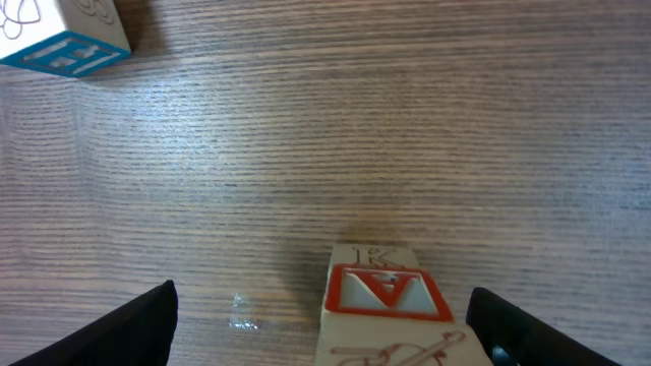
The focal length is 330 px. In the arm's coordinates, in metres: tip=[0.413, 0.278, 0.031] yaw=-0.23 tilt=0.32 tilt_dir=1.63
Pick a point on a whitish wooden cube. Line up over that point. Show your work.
Whitish wooden cube: pixel (62, 35)
Where the gripper would land: (331, 255)
Error right in the image ~ -0.084 m
Error up in the image ~ 0.079 m
Image right, in the arm's axes = (cos(yaw), sin(yaw)) = (cos(-0.23), sin(-0.23)) = (0.974, -0.228)
Image up, in the arm's axes = (-sin(yaw), cos(yaw)) = (0.228, 0.974)
Move = error right * image right + error up * image up = -0.084 * (0.974, -0.228) + 0.079 * (0.228, 0.974) = (-0.064, 0.096) m
Target = tip + move = (0.413, 0.278) + (-0.064, 0.096) = (0.349, 0.374) m
Length of the move = sqrt((-0.064)**2 + 0.096**2) = 0.115 m
Lined up to begin with (within 0.02 m)? 0.115 >= 0.02, so no
